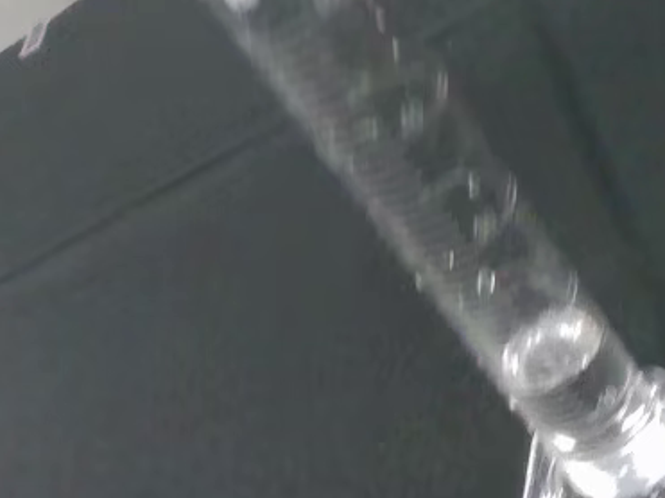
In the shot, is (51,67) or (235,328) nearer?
(235,328)

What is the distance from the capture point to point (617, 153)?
36.2 cm

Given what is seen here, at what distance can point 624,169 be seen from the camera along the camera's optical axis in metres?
0.354

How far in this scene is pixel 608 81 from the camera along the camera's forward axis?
0.391m

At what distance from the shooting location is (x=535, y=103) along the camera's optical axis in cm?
40.5

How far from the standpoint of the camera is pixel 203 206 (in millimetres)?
486

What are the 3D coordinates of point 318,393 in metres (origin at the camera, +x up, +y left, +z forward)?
(-0.047, 0.005, 0.355)

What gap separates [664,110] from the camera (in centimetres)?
36.4

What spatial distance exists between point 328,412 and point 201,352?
79 millimetres

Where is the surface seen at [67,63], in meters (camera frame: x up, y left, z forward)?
(0.123, 0.176, 0.725)

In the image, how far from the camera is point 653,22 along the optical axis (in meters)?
0.402

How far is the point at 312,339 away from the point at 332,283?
0.086 ft

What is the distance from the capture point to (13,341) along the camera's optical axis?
0.496 m

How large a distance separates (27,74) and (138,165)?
0.793ft

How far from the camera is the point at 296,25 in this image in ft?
0.581

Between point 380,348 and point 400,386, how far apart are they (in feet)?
0.066

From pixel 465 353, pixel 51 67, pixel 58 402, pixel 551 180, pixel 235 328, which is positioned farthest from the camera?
pixel 51 67

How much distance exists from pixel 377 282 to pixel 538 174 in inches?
2.54

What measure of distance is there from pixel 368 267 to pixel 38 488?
5.89 inches

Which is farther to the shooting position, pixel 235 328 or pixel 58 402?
pixel 58 402

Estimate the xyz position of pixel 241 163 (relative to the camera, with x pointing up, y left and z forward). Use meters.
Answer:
(0.039, 0.041, 0.495)

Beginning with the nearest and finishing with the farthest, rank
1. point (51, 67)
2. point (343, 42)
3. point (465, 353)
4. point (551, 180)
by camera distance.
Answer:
1. point (343, 42)
2. point (465, 353)
3. point (551, 180)
4. point (51, 67)

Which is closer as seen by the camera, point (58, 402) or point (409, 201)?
point (409, 201)
